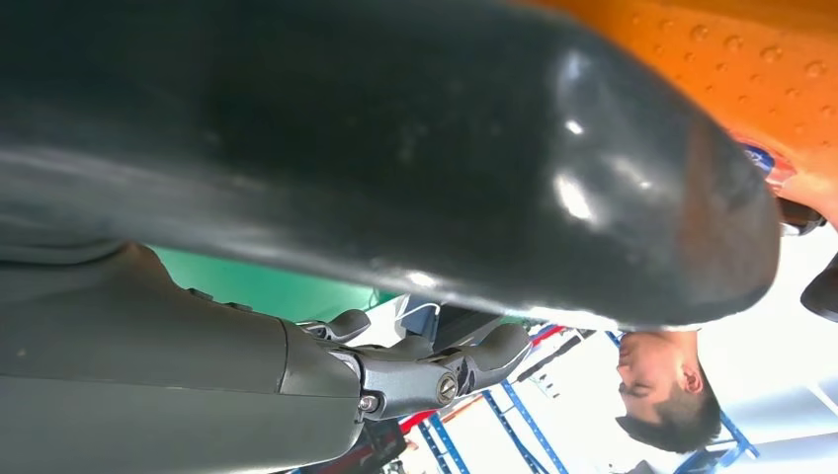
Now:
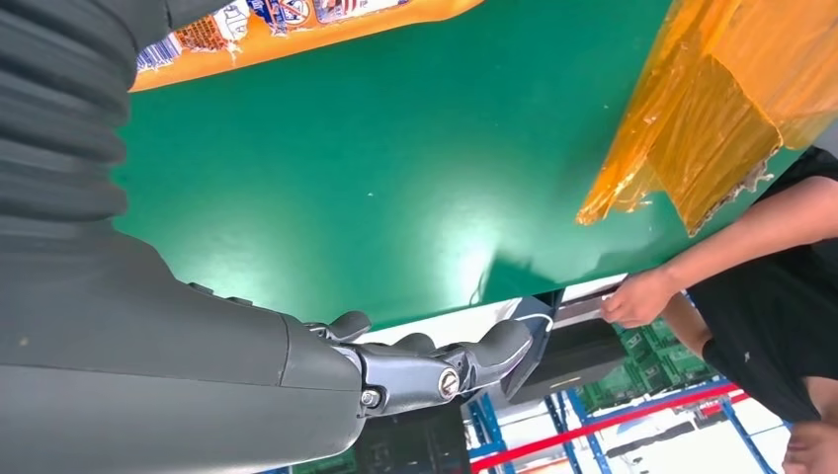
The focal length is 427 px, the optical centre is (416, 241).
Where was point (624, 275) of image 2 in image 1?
hidden
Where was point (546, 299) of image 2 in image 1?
hidden
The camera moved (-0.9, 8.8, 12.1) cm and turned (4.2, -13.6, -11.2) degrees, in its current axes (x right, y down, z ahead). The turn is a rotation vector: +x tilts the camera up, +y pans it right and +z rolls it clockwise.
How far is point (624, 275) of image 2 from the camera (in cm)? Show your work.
Same point in image 1: hidden, so can't triangulate
Depth ≈ 78.0 cm
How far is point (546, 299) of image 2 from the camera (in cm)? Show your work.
Same point in image 1: hidden, so can't triangulate
Depth ≈ 76.3 cm
